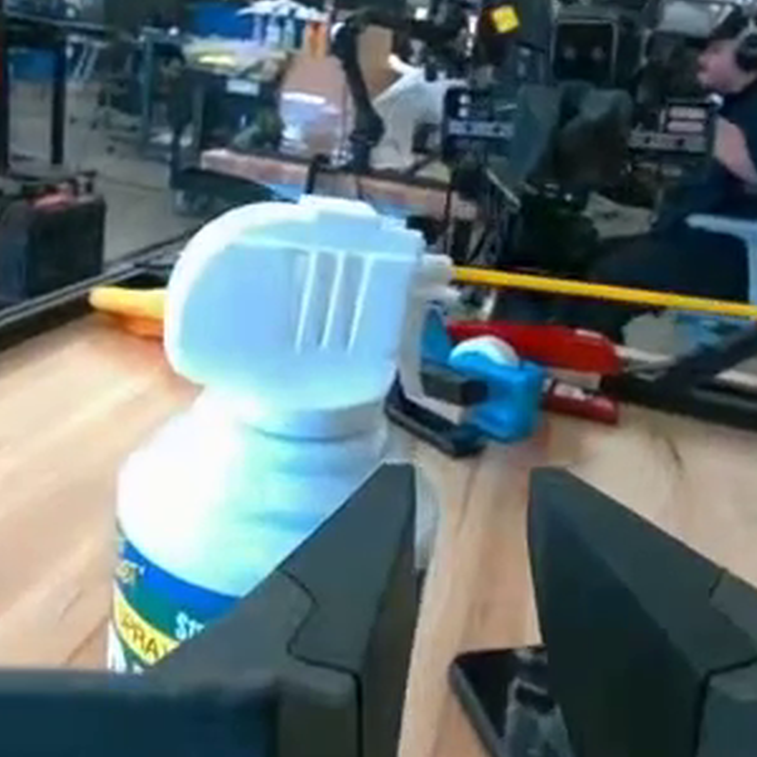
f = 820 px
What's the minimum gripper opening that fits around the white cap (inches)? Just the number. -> 1.9
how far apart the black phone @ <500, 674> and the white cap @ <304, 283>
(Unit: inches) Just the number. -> 10.5
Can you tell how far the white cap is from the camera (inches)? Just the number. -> 5.8
